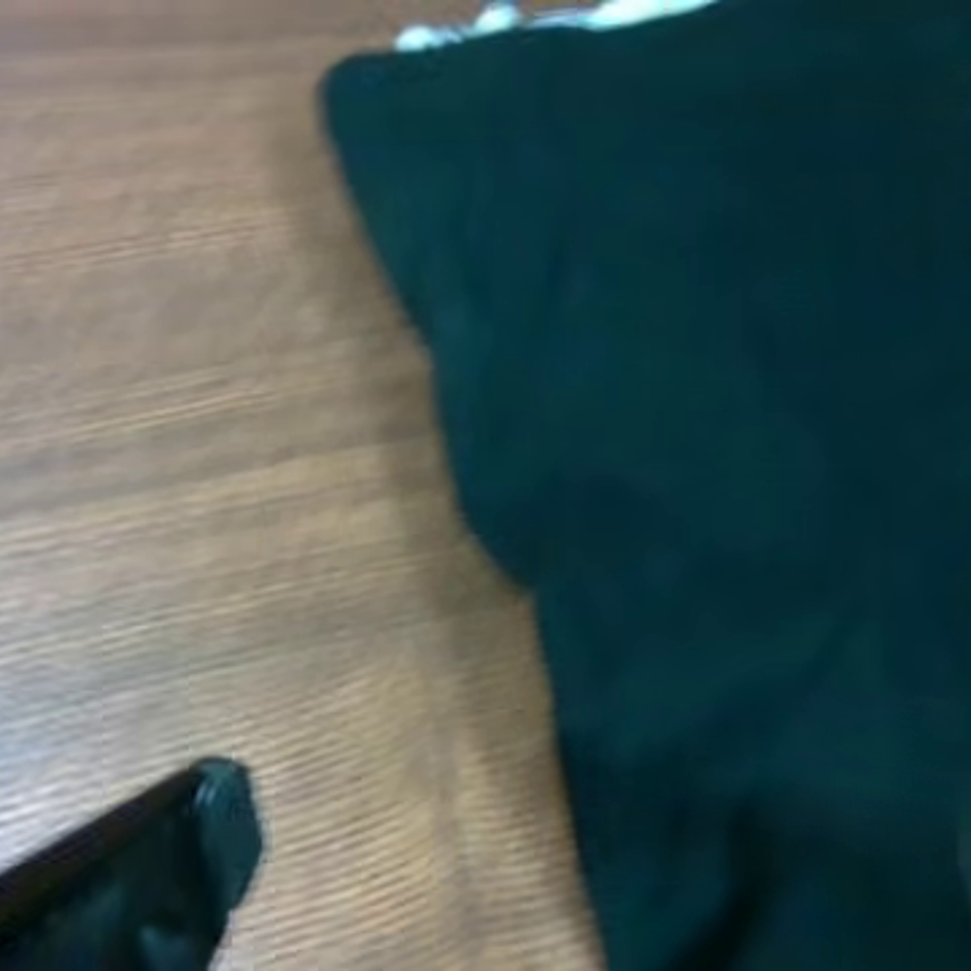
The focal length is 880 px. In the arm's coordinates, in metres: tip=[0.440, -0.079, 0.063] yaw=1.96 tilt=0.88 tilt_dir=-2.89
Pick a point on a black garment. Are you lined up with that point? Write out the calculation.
Black garment: pixel (958, 389)
Spot straight below the gripper: (544, 841)
Error right in the picture ≈ 0.090 m
Error up in the picture ≈ 0.098 m
Picture right, in the arm's axes = (cos(yaw), sin(yaw)) = (cos(1.96), sin(1.96)) = (-0.379, 0.925)
Picture up, in the arm's axes = (-sin(yaw), cos(yaw)) = (-0.925, -0.379)
Move = error right × picture right + error up × picture up = 0.090 × (-0.379, 0.925) + 0.098 × (-0.925, -0.379) = (-0.125, 0.046) m
New position = tip + move = (0.440, -0.079) + (-0.125, 0.046) = (0.315, -0.033) m
Distance to move = √((-0.125)² + 0.046²) = 0.133 m
Lined up (within 0.02 m)? 0.133 ≥ 0.02, so no
